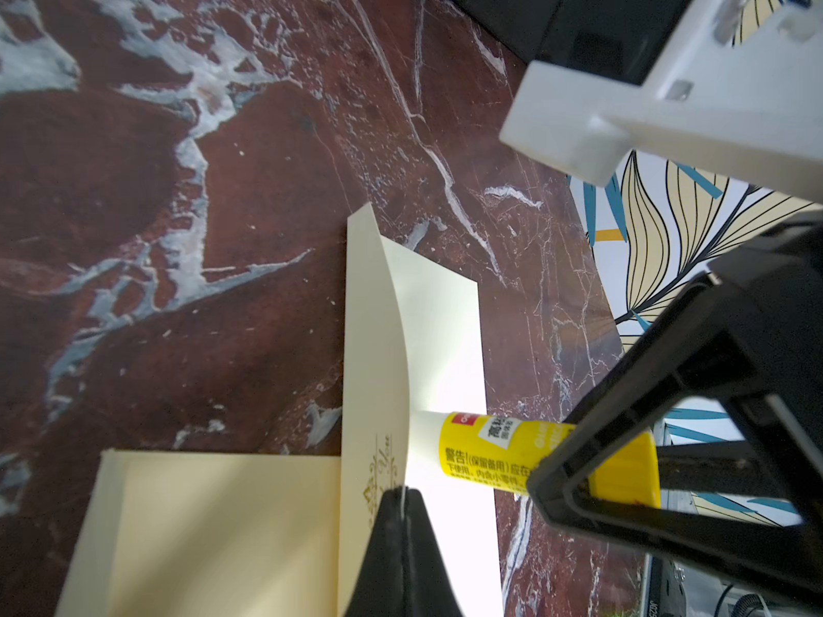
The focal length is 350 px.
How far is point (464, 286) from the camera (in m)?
0.230
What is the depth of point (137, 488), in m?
0.093
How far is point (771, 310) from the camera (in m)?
0.067
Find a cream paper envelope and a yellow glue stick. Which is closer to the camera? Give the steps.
Cream paper envelope: pixel (207, 536), depth ~ 10.2 cm
Yellow glue stick: pixel (491, 448), depth ~ 12.8 cm
Depths: 10.2 < 12.8
Closer: cream paper envelope
